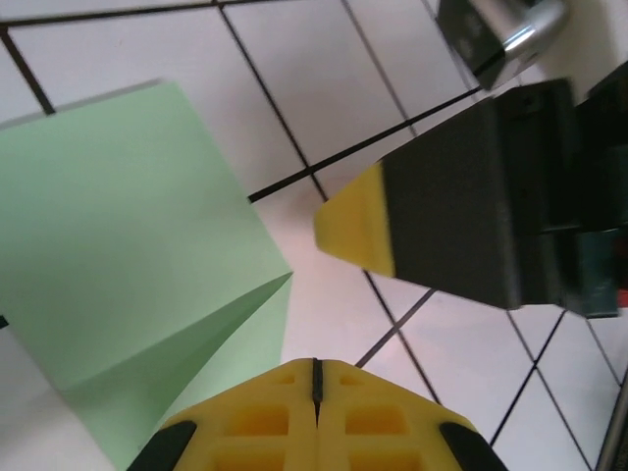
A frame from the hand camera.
camera range gap the point at x=563, y=437 over the point at x=272, y=220 = 9.3 centimetres
measured depth of the point at x=401, y=79 = 27.8 centimetres
the point at x=427, y=224 depth from viewpoint = 11.0 centimetres
foreground pick, the point at x=273, y=428 vs the point at x=125, y=98 = the point at x=273, y=428
